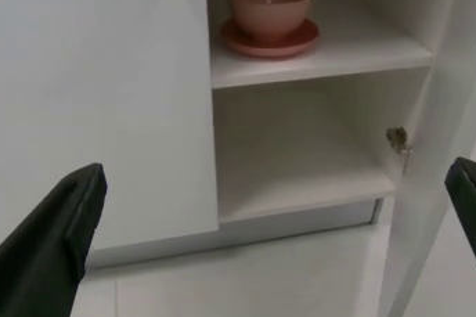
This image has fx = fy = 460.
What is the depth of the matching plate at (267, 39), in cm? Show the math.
True size ≈ 14.9 cm
Opposite edges: (223, 40), (317, 38)
Size in pixels = √((317 - 223)² + (40 - 38)²) = 94 px
Depth = focal length × true size / size in pixels = 460 × 14.9 / 94 = 72.9 cm
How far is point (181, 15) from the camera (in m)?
0.574
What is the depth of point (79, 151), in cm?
66.6
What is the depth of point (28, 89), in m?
0.594
